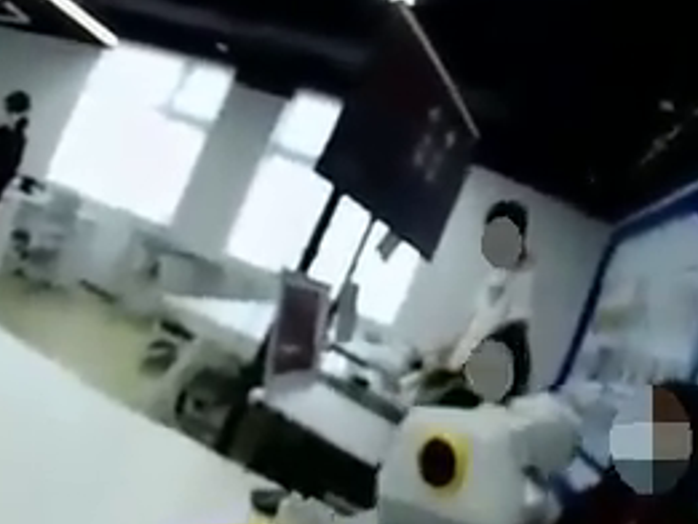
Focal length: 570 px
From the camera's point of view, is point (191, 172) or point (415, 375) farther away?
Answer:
point (191, 172)
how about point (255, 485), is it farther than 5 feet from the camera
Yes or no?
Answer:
no
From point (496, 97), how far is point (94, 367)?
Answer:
10 feet
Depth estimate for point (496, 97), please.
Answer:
13 feet
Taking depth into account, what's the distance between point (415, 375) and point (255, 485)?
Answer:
5 feet
